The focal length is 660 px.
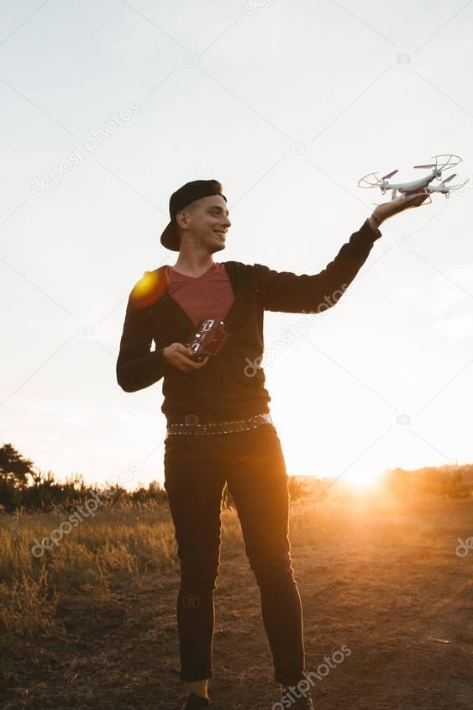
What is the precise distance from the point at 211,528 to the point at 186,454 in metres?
0.34

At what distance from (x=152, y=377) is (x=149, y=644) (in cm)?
207

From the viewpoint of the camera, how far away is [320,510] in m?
10.4

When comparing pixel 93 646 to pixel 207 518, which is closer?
pixel 207 518

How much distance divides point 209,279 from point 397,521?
25.5ft

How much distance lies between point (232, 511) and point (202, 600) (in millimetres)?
6813

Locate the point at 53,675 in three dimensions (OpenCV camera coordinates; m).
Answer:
(-0.99, 1.74, 3.56)

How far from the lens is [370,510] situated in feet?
38.7

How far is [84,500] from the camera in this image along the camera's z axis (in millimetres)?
13091

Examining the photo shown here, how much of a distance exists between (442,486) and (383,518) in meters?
7.68

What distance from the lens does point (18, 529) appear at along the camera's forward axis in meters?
7.16

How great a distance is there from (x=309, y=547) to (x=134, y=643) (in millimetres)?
3093

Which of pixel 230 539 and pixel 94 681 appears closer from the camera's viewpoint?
pixel 94 681

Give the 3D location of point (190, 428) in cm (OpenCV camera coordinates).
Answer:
(-20, 33, 291)

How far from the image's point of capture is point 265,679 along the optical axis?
3.45 meters

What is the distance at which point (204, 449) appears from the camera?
286 cm

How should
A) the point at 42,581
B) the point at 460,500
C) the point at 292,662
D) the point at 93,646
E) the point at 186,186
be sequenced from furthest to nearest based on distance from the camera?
the point at 460,500, the point at 42,581, the point at 93,646, the point at 186,186, the point at 292,662

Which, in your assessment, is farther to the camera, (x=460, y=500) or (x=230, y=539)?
(x=460, y=500)

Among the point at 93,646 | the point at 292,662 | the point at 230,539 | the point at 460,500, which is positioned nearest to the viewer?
the point at 292,662

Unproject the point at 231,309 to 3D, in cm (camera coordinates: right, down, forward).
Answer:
(-2, -21, 307)

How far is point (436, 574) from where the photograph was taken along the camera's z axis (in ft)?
18.5

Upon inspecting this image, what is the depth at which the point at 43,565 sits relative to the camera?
211 inches

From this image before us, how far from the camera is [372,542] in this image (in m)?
7.26
